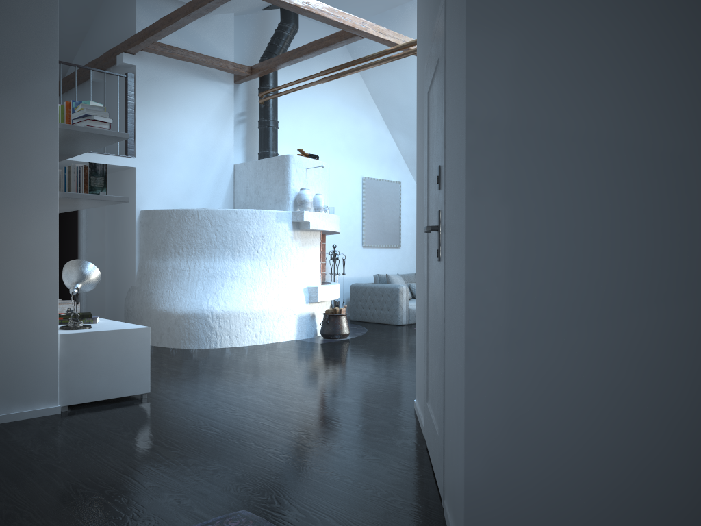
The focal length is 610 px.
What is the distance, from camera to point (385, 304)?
9.31 m

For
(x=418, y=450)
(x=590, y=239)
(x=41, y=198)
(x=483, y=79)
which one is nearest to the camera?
(x=590, y=239)

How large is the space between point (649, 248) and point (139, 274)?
6.80 meters

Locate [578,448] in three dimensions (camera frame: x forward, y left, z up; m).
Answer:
(1.61, -0.60, -0.49)

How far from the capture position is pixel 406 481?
2715 mm

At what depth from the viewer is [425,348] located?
3298 millimetres

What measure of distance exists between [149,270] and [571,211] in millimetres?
6431

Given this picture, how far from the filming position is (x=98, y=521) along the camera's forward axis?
2.29 metres

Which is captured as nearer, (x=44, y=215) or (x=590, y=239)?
(x=590, y=239)

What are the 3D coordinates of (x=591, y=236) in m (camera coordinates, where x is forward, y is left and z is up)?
(1.58, -0.63, 0.07)

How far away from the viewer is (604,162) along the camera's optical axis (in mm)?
1555

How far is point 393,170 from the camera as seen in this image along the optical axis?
1096 centimetres

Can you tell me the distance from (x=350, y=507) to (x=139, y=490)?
36.1 inches

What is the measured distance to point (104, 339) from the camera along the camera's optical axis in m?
4.11

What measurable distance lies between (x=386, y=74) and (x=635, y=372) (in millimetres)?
9175

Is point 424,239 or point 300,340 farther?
point 300,340

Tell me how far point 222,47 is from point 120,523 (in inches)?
284

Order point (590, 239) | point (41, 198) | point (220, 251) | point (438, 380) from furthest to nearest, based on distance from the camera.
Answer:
point (220, 251) → point (41, 198) → point (438, 380) → point (590, 239)

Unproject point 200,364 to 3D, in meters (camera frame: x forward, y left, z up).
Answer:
(5.75, 1.42, -0.96)

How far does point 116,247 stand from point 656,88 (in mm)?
7384

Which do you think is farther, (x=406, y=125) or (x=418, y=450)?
(x=406, y=125)

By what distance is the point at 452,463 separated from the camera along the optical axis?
2.15m

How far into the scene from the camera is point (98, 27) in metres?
8.23
